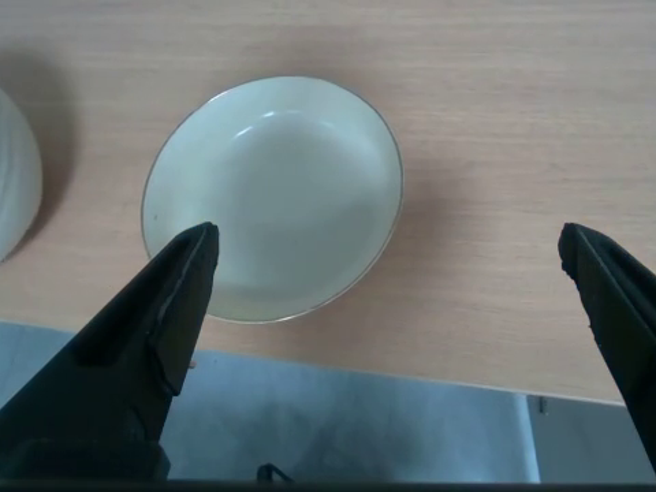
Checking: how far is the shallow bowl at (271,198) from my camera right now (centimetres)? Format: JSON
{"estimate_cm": 23.8}
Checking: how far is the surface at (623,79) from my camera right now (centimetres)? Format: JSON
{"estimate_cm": 23.1}
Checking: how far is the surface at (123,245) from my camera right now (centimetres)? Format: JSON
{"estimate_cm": 24.4}
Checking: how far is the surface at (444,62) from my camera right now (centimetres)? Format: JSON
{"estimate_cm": 25.5}
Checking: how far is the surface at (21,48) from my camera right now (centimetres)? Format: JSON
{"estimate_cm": 32.0}
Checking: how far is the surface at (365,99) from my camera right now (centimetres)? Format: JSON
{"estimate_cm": 25.4}
